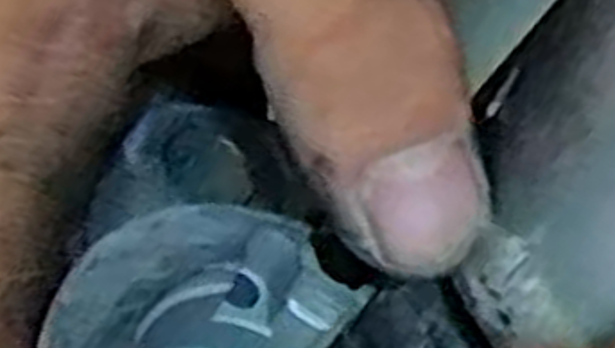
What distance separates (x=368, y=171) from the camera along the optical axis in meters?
0.15

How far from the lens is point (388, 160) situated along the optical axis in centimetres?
15.1

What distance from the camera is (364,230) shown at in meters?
0.15

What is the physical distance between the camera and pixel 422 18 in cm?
14.8

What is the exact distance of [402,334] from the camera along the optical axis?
15.8 cm

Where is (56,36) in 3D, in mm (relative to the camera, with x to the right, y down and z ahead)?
(-31, -17, 162)

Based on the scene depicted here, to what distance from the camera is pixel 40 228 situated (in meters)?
0.17

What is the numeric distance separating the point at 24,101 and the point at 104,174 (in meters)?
0.02

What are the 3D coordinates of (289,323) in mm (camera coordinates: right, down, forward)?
(-2, 18, 163)

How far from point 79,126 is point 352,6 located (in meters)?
0.04

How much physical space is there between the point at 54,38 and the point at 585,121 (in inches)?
2.54

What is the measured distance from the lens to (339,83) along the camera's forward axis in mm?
147

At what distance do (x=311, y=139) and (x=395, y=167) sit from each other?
10 mm

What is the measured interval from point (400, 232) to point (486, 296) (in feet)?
0.05

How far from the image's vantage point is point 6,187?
163 mm

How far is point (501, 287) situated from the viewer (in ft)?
0.52

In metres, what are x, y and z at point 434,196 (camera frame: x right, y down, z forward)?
(0.014, 0.003, 0.152)
